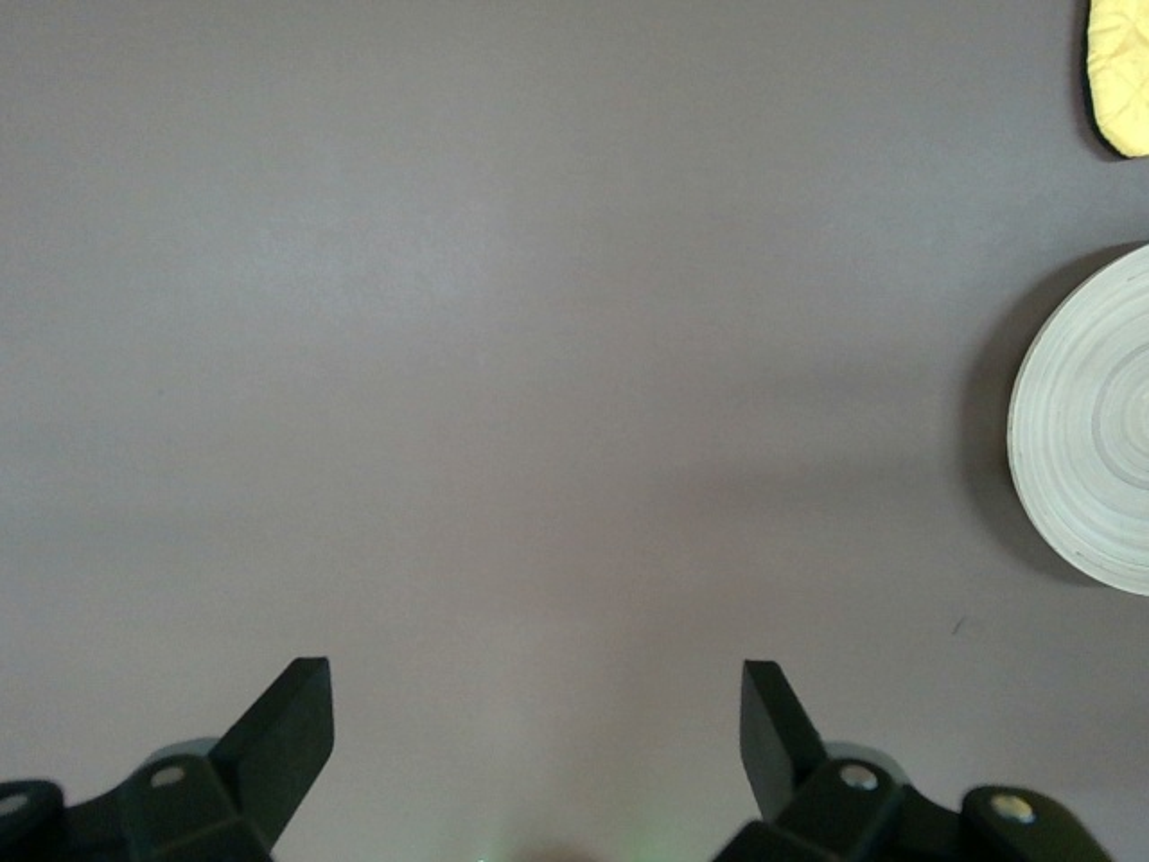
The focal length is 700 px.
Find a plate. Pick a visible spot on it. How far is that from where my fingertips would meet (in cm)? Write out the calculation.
Where the fingertips would meet: pixel (536, 701), depth ≈ 16.4 cm
Plate: pixel (1079, 404), depth ≈ 57.6 cm
Ahead = object depth − fingertip depth = 57.6 − 16.4 = 41.2 cm
Right of the fingertips ≈ 42.8 cm
Down from the fingertips ≈ -9.0 cm
Straight-line distance = √(ahead² + right² + down²) = √(41.2² + 42.8² + (-9.0)²) = 60.1 cm
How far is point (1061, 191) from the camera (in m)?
0.566
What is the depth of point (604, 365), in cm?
60.0
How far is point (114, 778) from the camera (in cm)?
68.8
